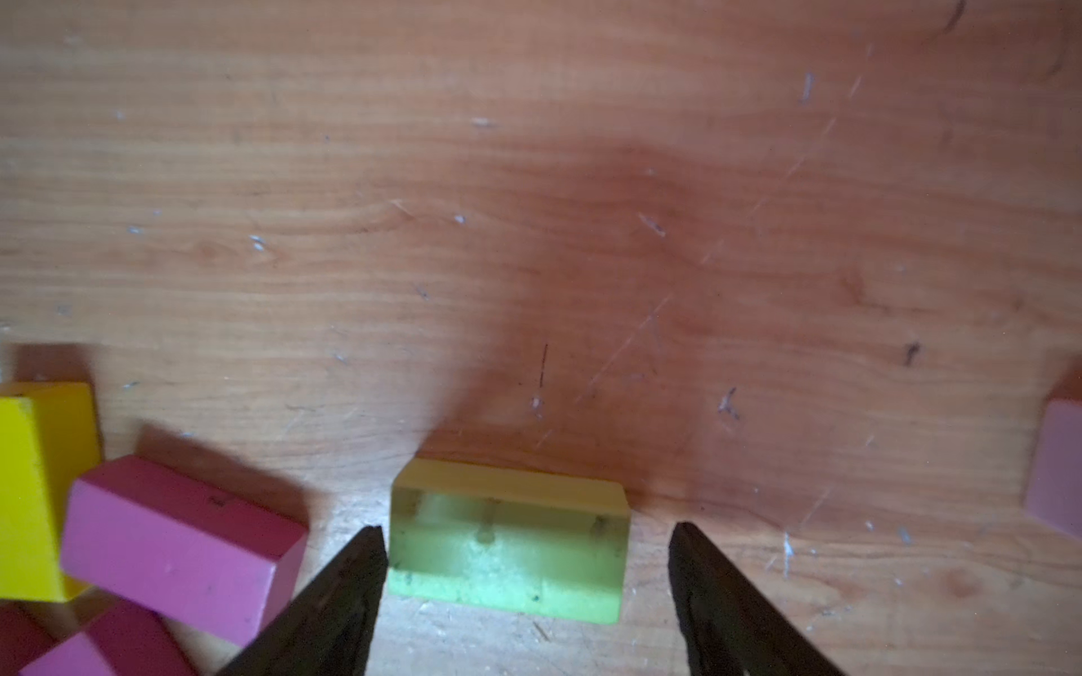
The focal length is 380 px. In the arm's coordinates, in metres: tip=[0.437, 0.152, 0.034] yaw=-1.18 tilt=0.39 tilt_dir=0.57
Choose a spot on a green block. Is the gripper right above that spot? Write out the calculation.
Green block: pixel (502, 543)
Where the gripper would land: (533, 549)
Gap right in the picture ≈ -0.007 m
Gap up in the picture ≈ 0.004 m
Picture right, in the arm's axes = (cos(yaw), sin(yaw)) = (cos(-1.18), sin(-1.18)) = (0.381, -0.925)
Picture up, in the arm's axes = (-sin(yaw), cos(yaw)) = (0.925, 0.381)
Move = gap right × picture right + gap up × picture up = -0.007 × (0.381, -0.925) + 0.004 × (0.925, 0.381) = (0.001, 0.008) m
Target = tip + move = (0.437, 0.152) + (0.001, 0.008) = (0.438, 0.160) m
Distance to move = √(0.001² + 0.008²) = 0.008 m
Lined up (within 0.02 m)? 0.008 < 0.02, so yes
